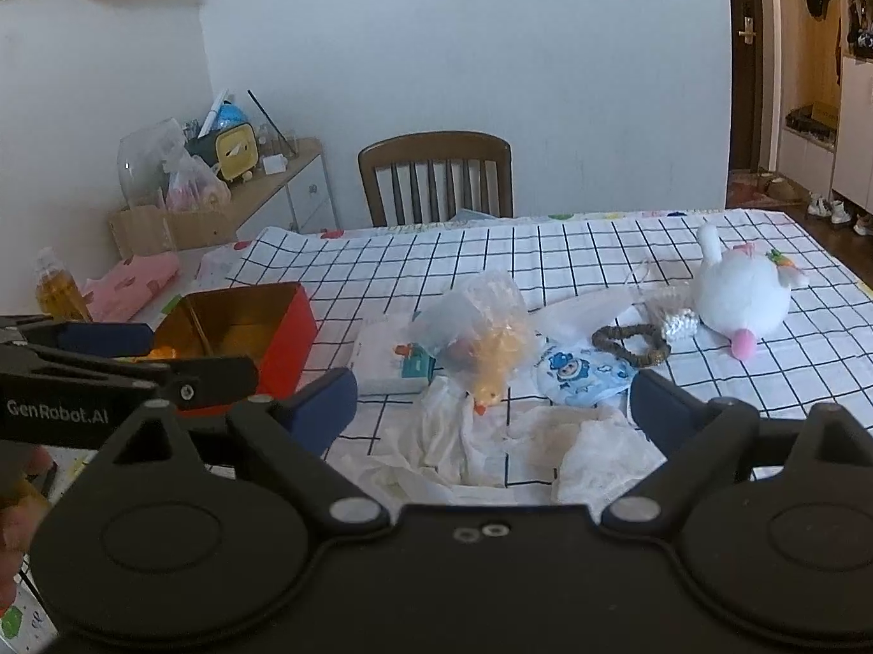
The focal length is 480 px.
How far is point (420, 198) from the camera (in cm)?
140.6
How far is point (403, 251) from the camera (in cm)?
70.9
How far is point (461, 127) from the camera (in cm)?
136.6
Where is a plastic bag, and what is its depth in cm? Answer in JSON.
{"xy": [480, 334], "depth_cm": 44.4}
